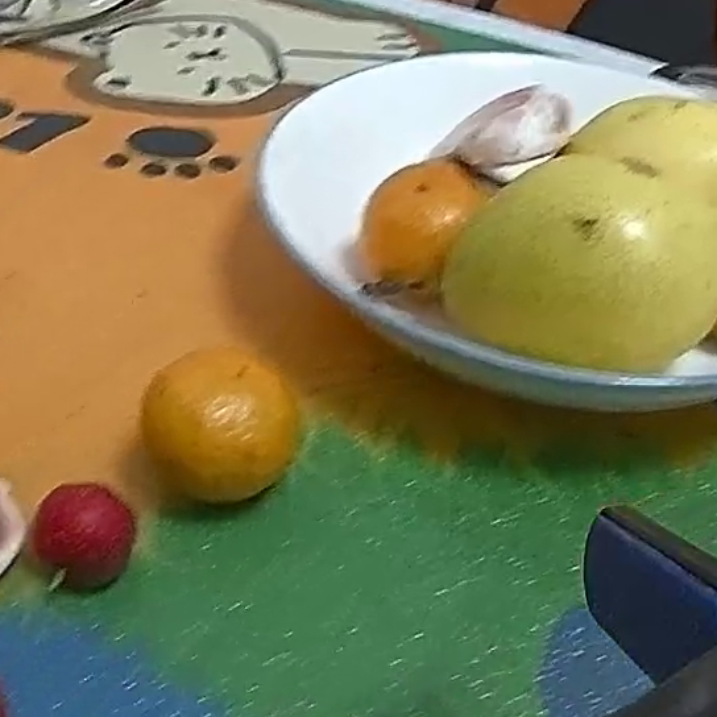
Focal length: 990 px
If the image were flipped so that up becomes down, which side of the small orange at (219, 413) would the small red fruit at (79, 525) be on, left or right?
Options: right | left
left
When handing tools across in bottom-to-top image order, which of the small red fruit at (79, 525) or the small orange at (219, 413) passes over last?
Options: the small red fruit | the small orange
the small orange
Suppose a toss meant for the small orange at (219, 413) hit the small red fruit at (79, 525) instead. Did it go wide to the right or left of the target, as seen by the camera?
Options: left | right
left
